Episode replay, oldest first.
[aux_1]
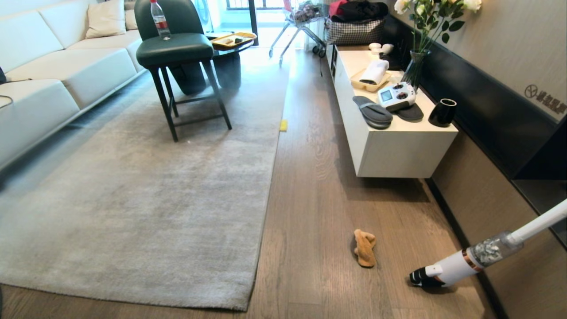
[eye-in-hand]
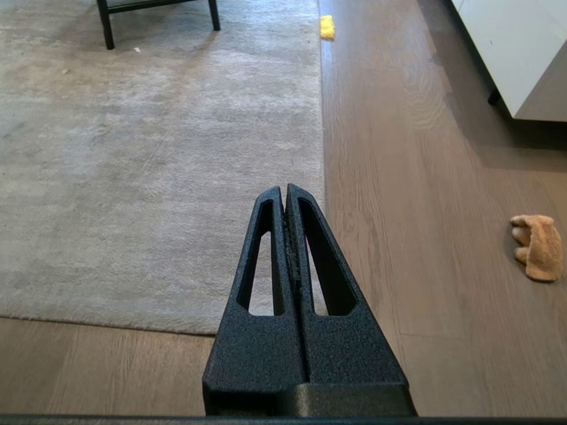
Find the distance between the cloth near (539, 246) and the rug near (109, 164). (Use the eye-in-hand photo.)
Straight line: 101.8 cm.
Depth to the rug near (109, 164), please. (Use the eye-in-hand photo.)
It's 101.0 cm away.
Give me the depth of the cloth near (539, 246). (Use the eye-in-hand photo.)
That's 78.5 cm.
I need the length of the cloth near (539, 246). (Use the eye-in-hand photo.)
Approximately 14.1 cm.
